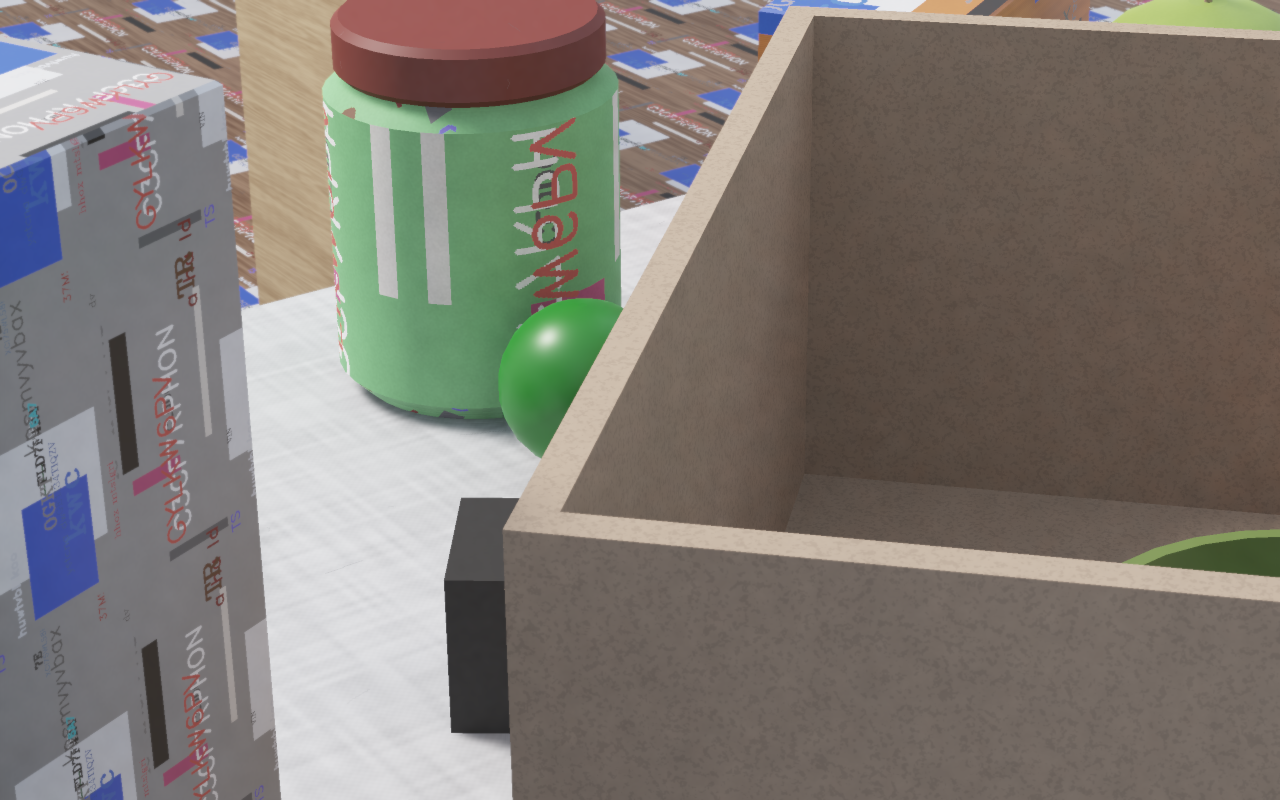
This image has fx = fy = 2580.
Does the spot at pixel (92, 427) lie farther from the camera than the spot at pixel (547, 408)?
nope
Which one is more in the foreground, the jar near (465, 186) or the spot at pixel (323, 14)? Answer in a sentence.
Pretty sure it's the jar near (465, 186).
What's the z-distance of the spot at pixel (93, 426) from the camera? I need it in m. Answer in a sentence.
The spot at pixel (93, 426) sits about 0.367 meters away.
